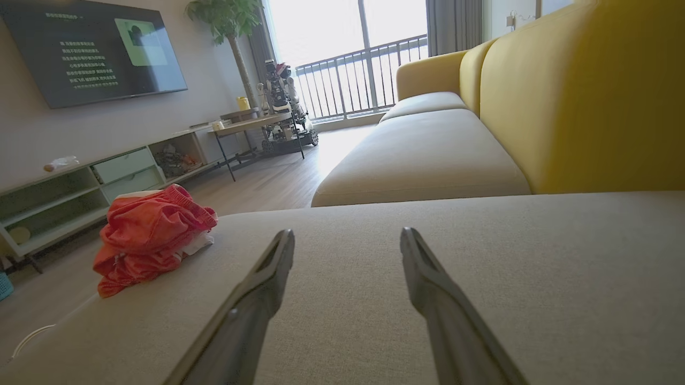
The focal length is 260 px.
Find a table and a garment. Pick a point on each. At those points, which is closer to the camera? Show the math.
Table: at (252, 126), depth ≈ 230.9 cm
Garment: at (150, 235), depth ≈ 38.7 cm
Comparison: 38.7 < 230.9
Closer: garment
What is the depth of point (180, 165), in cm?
249.0
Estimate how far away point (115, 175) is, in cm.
184.2
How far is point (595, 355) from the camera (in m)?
0.189
